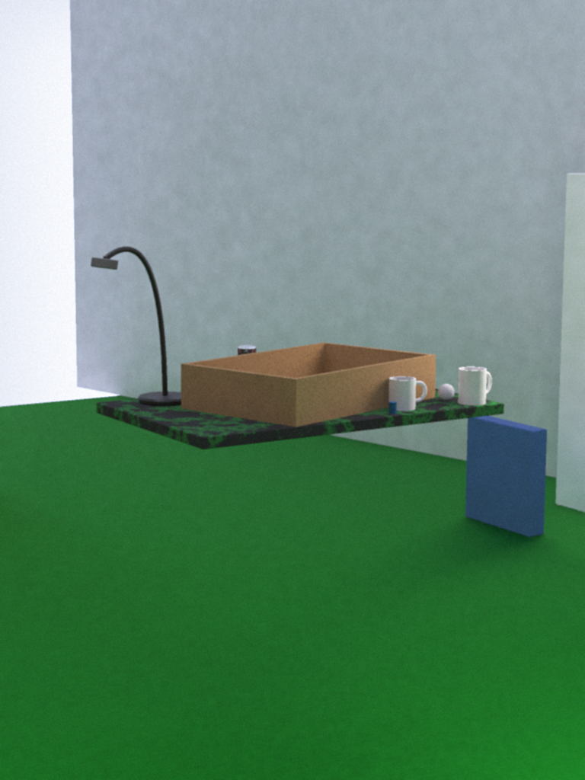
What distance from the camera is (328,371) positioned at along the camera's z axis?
4.416m

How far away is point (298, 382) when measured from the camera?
373.3 cm

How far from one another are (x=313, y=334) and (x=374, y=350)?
339.9cm

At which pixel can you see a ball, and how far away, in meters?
[445, 391], 4.123 meters

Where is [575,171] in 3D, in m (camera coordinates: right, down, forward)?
(1.217, -0.942, 6.467)

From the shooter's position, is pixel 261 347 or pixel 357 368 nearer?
pixel 357 368

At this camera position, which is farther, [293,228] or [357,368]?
[293,228]

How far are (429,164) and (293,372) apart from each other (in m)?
2.963

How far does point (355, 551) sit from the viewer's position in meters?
5.472

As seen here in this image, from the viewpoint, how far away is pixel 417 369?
4.117 metres

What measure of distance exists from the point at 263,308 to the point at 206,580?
3.038 meters

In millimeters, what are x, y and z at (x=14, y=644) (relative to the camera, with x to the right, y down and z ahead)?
(-818, 749, 4433)

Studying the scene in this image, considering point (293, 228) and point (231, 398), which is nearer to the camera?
point (231, 398)

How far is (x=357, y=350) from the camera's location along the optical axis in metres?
4.336

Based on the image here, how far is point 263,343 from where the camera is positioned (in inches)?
313.40

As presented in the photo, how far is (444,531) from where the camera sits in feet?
18.902

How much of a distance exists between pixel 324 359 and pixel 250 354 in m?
0.328

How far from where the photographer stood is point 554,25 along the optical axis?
6.460 m
